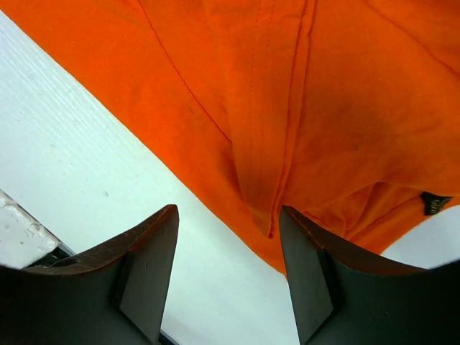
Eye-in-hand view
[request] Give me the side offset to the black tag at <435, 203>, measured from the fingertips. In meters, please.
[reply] right by 0.122 m
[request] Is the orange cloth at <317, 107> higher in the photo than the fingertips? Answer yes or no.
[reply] yes
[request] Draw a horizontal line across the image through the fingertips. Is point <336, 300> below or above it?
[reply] below
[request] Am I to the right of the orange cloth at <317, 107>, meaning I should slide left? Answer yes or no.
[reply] no
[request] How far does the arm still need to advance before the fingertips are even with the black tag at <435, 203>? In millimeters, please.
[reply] 13 mm
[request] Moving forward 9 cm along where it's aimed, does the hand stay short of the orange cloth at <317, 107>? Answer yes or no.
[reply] no
